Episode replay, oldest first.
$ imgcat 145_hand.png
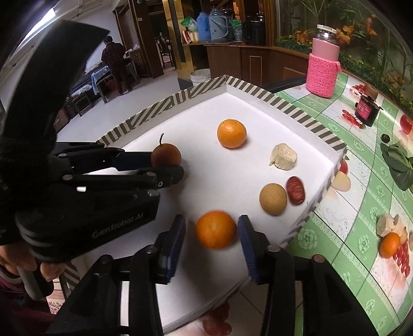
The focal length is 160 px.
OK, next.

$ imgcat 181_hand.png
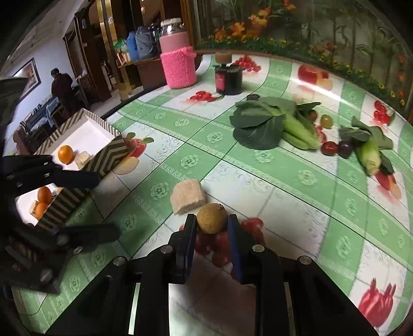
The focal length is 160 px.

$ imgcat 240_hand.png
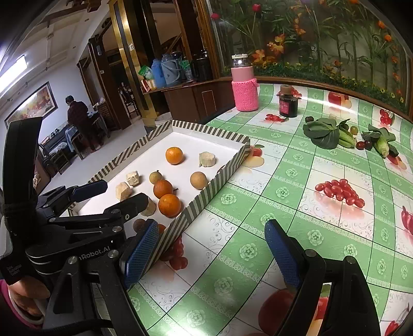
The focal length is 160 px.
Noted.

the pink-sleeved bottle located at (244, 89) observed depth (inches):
16
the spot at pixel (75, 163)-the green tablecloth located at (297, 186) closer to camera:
green tablecloth located at (297, 186)
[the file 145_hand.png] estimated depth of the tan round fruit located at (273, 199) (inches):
5
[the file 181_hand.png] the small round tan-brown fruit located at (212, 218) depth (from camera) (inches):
4
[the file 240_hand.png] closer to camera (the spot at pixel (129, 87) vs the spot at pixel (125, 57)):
spot at pixel (125, 57)
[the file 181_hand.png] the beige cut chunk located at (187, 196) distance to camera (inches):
5
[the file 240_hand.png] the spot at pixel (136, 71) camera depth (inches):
61
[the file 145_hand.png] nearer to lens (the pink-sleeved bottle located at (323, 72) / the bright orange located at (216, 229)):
bright orange
